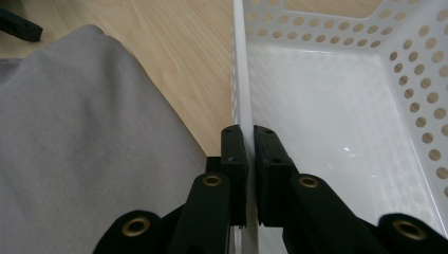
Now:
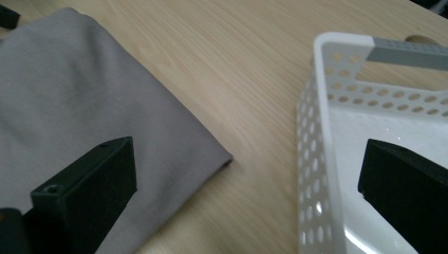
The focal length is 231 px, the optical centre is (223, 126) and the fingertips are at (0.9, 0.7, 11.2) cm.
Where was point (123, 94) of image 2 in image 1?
[137, 142]
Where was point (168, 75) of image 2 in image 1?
[192, 112]
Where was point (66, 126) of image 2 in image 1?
[66, 192]
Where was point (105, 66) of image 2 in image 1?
[121, 102]
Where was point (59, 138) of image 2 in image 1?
[57, 208]
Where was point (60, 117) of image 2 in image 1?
[61, 179]
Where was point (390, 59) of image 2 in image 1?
out of view
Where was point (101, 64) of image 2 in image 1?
[118, 99]
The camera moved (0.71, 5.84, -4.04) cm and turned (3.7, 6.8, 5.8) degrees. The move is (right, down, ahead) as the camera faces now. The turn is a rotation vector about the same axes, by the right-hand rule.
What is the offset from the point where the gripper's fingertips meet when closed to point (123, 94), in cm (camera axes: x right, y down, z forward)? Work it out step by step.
Match in image 1: (137, 142)
Lens distortion: small
Without the rotation = (137, 142) rotated by (-3.7, -6.8, -5.8) degrees = (106, 169)
Shift in y = 169 - 94 = 75 px
Pixels from centre = 169 - 126 = 43 px
Depth = (focal length * move down - pixels from centre * move ahead) / shift = (231 * 5.84 - 43 * (-4.04)) / 75 = (1349.04 - (-173.72)) / 75 = 1522.76 / 75 = 20.3 cm
Right of the camera = (x - centre x) * depth / focal length = (123 - 223) * 20.3 / 231 = -8.8 cm
Down from the camera = (y - centre y) * depth / focal length = (94 - 126) * 20.3 / 231 = -2.8 cm
From the fingertips = (right, down, depth) - fingertips = (-8.8, -2.8, 20.3) - (0.9, 0.7, 11.2) = (-9.7, -3.5, 9.1) cm
Would the fingertips close on that exact spot? no
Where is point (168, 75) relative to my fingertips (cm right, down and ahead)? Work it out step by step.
Match in image 1: (192, 112)
Lens distortion: small
Without the rotation = (192, 112) rotated by (-3.7, -6.8, -5.8) degrees = (163, 131)
Shift in y = 131 - 75 = 56 px
Pixels from centre = 131 - 126 = 5 px
Depth = (focal length * move down - pixels from centre * move ahead) / shift = (231 * 5.84 - 5 * (-4.04)) / 56 = (1349.04 - (-20.2)) / 56 = 1369.24 / 56 = 24.5 cm
Right of the camera = (x - centre x) * depth / focal length = (168 - 223) * 24.5 / 231 = -5.8 cm
Down from the camera = (y - centre y) * depth / focal length = (75 - 126) * 24.5 / 231 = -5.4 cm
From the fingertips = (right, down, depth) - fingertips = (-5.8, -5.4, 24.5) - (0.9, 0.7, 11.2) = (-6.7, -6.1, 13.3) cm
Would the fingertips close on that exact spot? no
